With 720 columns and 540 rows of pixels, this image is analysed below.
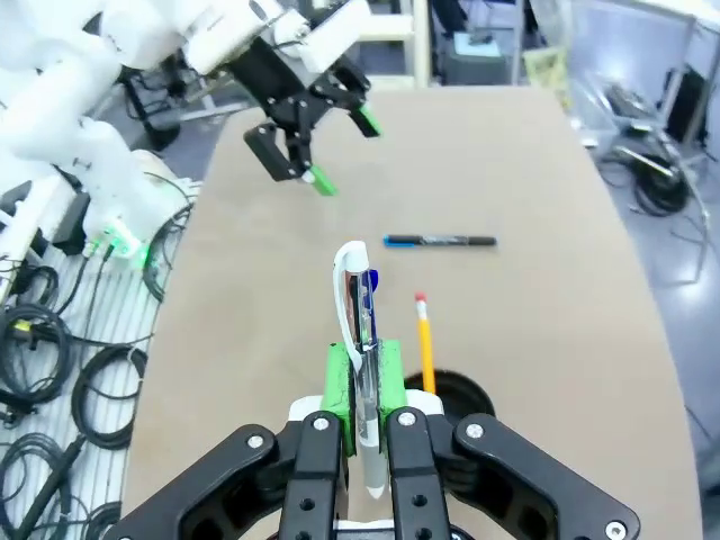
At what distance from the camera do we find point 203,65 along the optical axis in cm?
27.0

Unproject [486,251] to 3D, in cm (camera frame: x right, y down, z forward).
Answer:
(14.4, -3.1, 45.3)

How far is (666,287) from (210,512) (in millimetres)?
1739

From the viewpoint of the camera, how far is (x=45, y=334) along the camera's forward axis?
603 millimetres

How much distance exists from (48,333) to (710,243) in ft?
7.63

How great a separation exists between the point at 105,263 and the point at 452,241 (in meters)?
0.63

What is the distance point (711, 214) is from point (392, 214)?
192.8cm

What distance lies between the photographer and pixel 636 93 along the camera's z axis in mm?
1725

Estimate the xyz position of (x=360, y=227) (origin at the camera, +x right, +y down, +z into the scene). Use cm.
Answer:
(-0.1, -6.2, 49.6)

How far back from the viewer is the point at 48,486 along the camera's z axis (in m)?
0.44

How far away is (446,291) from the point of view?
431 mm

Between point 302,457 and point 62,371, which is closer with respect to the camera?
point 302,457

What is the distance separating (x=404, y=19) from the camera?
131.6 centimetres

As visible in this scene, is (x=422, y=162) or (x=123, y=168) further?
(x=123, y=168)

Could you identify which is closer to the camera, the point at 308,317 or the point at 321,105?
the point at 321,105

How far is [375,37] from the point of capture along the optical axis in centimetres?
128.4

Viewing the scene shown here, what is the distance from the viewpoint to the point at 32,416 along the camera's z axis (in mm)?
541
